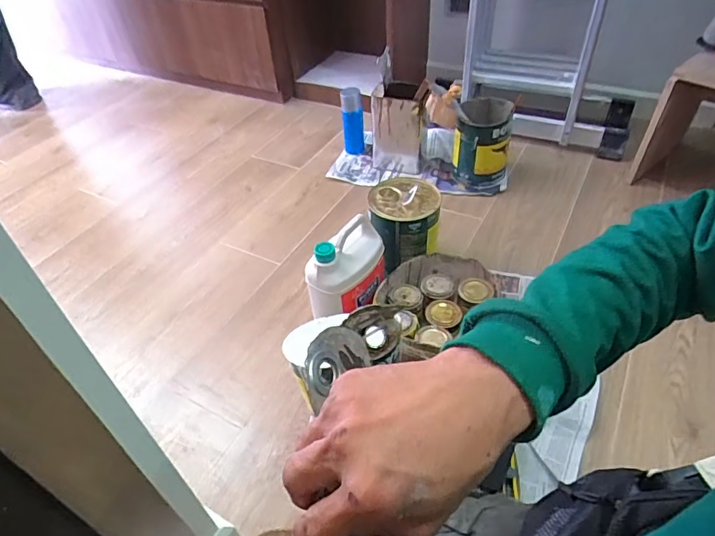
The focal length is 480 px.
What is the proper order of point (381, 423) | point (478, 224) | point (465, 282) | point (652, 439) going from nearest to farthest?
1. point (381, 423)
2. point (652, 439)
3. point (465, 282)
4. point (478, 224)

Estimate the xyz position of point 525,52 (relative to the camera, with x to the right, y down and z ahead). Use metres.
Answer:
(0.651, -0.836, 1.889)

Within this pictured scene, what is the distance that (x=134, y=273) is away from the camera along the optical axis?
1.273 m

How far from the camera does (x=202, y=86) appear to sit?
2.097 metres

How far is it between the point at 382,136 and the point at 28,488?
1323 mm

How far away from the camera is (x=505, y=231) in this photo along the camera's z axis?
1342 millimetres

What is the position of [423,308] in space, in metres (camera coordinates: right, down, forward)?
(0.142, 0.086, 1.044)

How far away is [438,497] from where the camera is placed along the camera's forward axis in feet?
0.741

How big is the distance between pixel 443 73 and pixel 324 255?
150.5cm

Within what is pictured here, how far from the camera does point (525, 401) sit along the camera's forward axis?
25.2 cm

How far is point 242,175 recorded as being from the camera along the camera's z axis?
5.059 ft

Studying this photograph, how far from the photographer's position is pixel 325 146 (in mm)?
1766

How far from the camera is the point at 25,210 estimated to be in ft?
4.742

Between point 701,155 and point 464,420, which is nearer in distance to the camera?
point 464,420

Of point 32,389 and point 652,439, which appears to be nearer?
point 32,389

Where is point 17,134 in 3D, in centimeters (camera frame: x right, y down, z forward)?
(-139.4, -54.6, 194.5)

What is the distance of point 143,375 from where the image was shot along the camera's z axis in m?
1.017

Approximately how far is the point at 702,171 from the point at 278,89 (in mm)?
1532

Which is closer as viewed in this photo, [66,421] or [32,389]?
[32,389]

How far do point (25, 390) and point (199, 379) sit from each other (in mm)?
729

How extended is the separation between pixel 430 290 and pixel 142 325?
694 millimetres

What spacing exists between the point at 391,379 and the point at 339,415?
0.036 metres

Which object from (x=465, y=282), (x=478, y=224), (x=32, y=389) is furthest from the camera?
(x=478, y=224)
